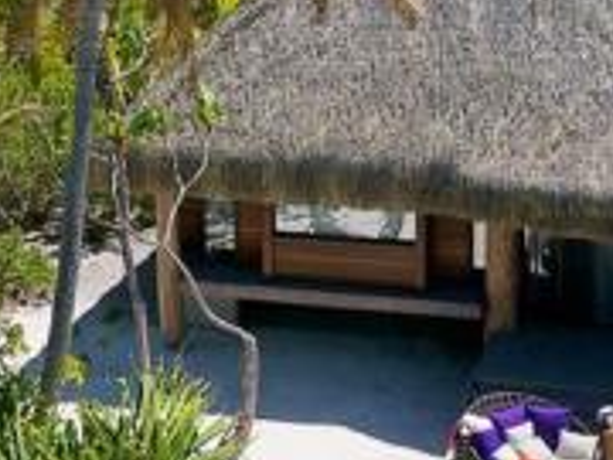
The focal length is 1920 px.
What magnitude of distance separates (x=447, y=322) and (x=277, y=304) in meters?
1.74

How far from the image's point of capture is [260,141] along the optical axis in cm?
1757

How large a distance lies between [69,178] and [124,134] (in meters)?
2.77

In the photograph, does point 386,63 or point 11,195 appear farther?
point 11,195

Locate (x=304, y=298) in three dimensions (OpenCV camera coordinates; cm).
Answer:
(-2, 66, 1869)

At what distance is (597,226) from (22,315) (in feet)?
20.4

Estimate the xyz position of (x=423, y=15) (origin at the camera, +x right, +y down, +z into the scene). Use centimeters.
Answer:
(110, -201, 1819)

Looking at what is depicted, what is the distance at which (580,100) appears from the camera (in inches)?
686

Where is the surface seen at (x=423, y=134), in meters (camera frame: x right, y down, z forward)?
(1.05, -0.86, 17.41)

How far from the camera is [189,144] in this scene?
1774 cm

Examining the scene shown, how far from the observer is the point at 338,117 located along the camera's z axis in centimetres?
1761

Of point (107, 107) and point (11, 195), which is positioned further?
point (11, 195)

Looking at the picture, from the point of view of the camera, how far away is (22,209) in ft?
73.7

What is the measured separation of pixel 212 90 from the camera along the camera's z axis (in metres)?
18.0

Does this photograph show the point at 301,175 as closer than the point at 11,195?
Yes

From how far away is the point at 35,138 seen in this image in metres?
21.9

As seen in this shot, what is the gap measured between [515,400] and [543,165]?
2.12 m

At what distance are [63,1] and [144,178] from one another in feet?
15.6

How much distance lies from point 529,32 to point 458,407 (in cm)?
351

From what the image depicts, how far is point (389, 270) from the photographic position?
61.3 ft

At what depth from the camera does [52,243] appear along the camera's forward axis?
22.0 meters
